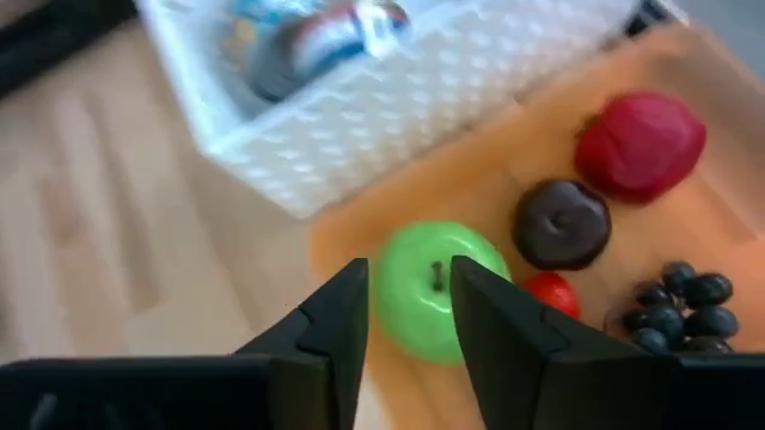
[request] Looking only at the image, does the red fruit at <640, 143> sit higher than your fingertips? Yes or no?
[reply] Yes.
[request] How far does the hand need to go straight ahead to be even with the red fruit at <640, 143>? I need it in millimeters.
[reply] About 115 millimeters.
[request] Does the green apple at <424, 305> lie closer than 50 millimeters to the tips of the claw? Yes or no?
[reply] No
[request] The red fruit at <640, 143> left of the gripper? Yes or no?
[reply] No
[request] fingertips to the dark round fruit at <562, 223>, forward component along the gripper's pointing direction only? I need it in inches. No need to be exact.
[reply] The dark round fruit at <562, 223> is 4 inches ahead.
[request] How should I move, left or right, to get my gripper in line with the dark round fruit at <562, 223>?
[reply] Right.
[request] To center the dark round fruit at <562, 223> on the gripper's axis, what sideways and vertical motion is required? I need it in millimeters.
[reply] The in-plane displacement from the gripper axis to the dark round fruit at <562, 223> amounts to 90 millimeters right and 25 millimeters down.
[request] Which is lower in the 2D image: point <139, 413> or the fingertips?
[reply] In the 2D image, point <139, 413> appears lower than the fingertips.
